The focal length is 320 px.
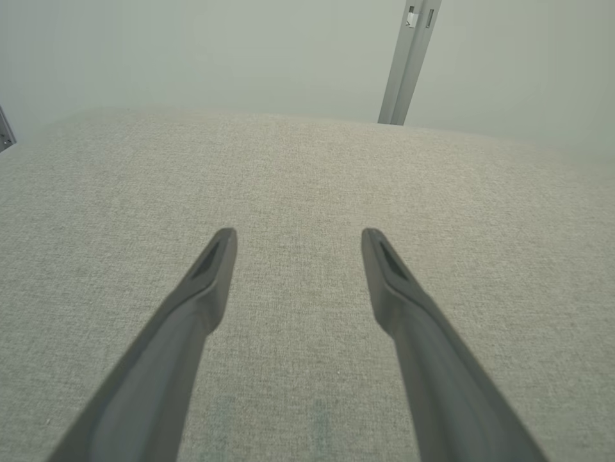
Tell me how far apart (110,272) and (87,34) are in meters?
0.717

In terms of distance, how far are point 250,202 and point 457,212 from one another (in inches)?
7.18

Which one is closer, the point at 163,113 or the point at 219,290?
the point at 219,290

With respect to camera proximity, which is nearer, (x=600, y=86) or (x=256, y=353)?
(x=256, y=353)

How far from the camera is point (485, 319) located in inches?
8.16

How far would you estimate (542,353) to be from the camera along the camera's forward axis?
0.195 metres

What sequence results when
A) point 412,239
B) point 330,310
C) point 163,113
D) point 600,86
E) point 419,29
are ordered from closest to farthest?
point 330,310 → point 412,239 → point 163,113 → point 419,29 → point 600,86

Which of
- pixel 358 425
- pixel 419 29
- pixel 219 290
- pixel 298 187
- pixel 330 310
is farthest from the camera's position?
pixel 419 29

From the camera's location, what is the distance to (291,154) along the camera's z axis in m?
0.335

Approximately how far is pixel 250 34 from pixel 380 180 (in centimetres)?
52.7

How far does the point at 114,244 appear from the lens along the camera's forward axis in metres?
0.217

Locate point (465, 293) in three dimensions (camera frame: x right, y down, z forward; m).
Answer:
(0.107, 0.043, 0.219)

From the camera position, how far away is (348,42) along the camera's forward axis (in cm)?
65.2

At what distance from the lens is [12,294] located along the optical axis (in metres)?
0.180

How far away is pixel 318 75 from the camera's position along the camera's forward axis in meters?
0.694

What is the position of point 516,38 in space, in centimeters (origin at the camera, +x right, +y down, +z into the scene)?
(44.8, -41.1, 66.1)

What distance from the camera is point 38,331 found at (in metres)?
0.167

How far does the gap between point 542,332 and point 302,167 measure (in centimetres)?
22.9

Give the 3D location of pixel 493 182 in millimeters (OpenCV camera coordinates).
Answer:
(194, -51, 332)

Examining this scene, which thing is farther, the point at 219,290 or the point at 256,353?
the point at 256,353

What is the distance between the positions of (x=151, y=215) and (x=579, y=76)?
3.098 ft

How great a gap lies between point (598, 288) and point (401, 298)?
0.249 metres

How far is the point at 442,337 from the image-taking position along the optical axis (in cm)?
7.0
